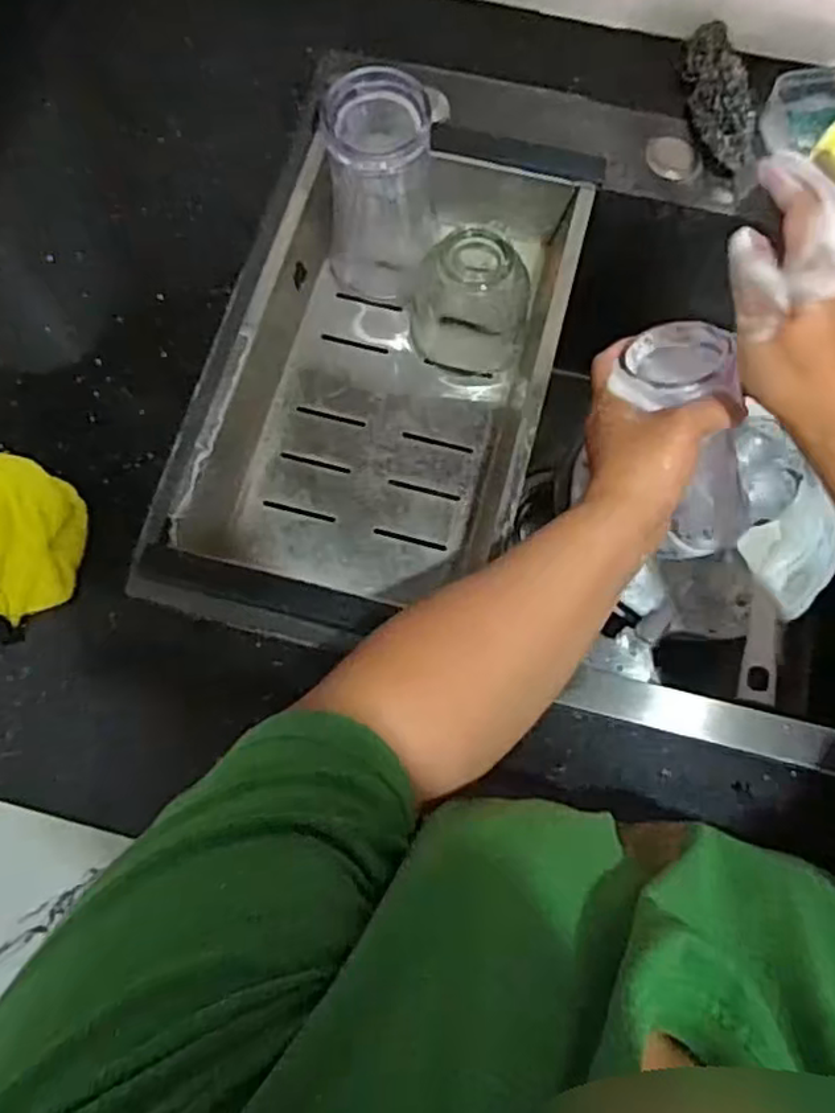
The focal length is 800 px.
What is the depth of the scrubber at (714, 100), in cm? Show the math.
Edge pixels: (698, 27), (738, 173)
Actual span ≈ 10.5 cm
Span in the image = √((738 − 698)² + (173 − 27)²) = 151 px
Depth = focal length × actual span ÷ span in the image = 800 × 10.5 ÷ 151 = 55.6 cm
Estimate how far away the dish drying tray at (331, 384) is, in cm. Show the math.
Edge pixels: (439, 152), (287, 640)
Actual span ≈ 33.8 cm
Span in the image = √((439 − 287)² + (640 − 152)²) = 511 px
Depth = focal length × actual span ÷ span in the image = 800 × 33.8 ÷ 511 = 52.9 cm
